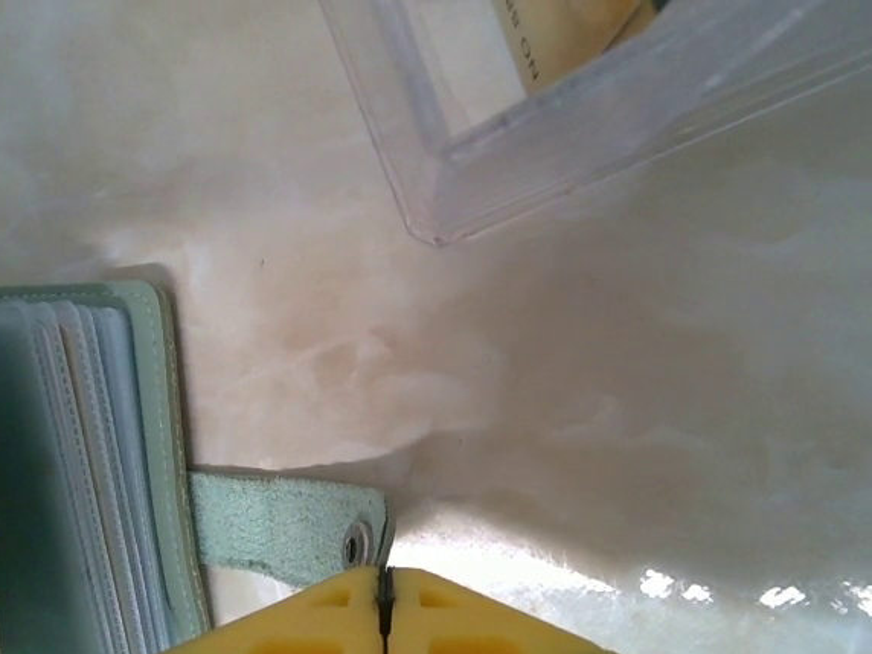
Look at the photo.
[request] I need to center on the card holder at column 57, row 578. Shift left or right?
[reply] left
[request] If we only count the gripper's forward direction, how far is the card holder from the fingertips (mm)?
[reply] approximately 19 millimetres
